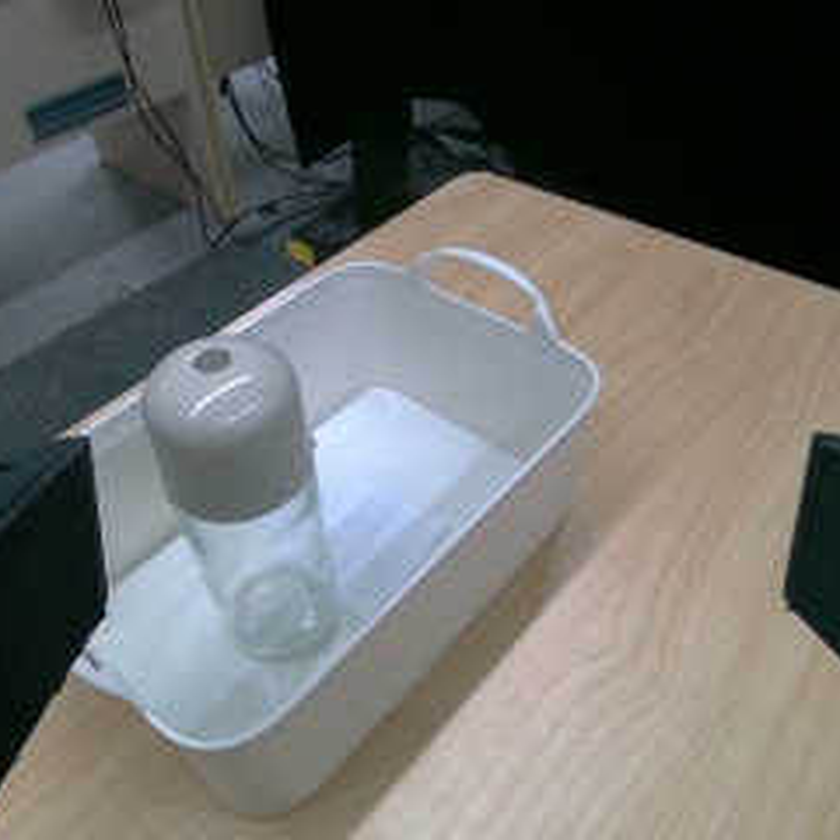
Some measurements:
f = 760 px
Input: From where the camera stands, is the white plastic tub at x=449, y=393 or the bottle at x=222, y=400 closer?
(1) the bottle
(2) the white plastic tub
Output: 1
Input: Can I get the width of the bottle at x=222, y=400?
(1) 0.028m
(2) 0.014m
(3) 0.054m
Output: 3
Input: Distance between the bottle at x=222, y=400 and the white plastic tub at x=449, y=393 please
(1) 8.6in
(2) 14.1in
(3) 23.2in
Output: 1
